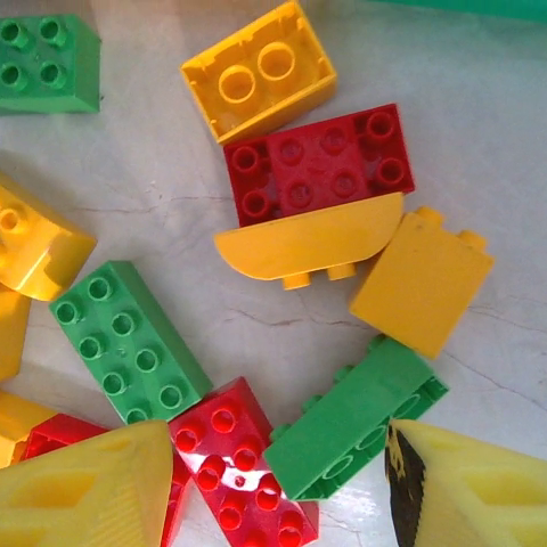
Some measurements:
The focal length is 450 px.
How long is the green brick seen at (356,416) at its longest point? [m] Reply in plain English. Tip to tip, the green brick seen at (356,416) measures about 0.063 meters.
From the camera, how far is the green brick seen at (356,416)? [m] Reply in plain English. The distance between the camera and the green brick seen at (356,416) comes out to 0.146 meters.
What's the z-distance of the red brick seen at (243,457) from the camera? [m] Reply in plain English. The camera is separated from the red brick seen at (243,457) by 0.164 meters.
